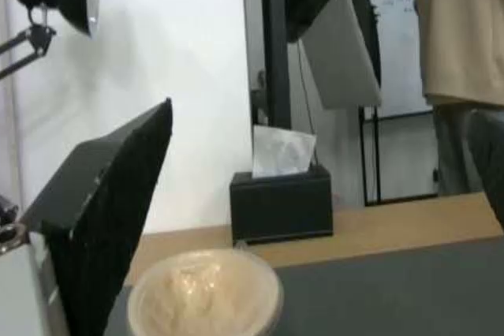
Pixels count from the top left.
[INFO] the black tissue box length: 19.4 centimetres
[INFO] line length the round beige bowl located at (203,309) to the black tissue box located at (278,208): 29.7 centimetres
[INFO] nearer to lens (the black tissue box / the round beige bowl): The round beige bowl
